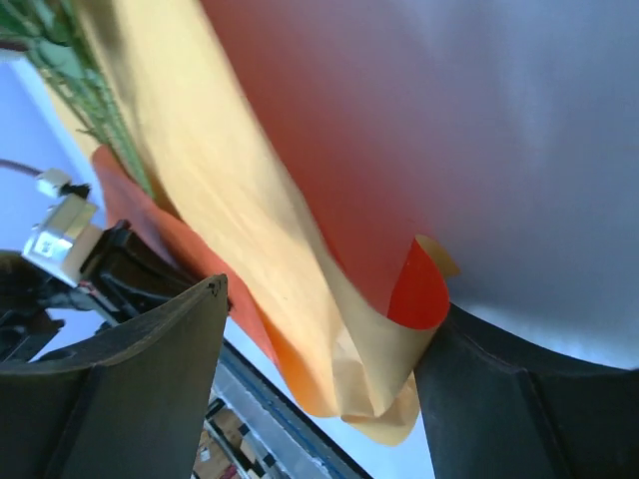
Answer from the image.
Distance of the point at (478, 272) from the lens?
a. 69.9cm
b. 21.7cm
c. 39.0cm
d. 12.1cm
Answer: d.
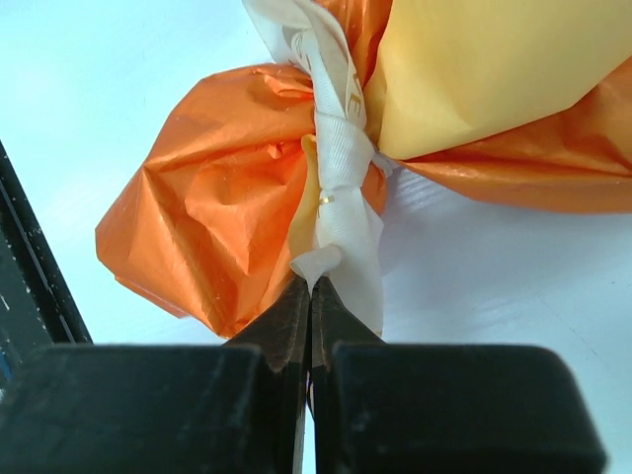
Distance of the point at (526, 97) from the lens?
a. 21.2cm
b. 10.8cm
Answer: b.
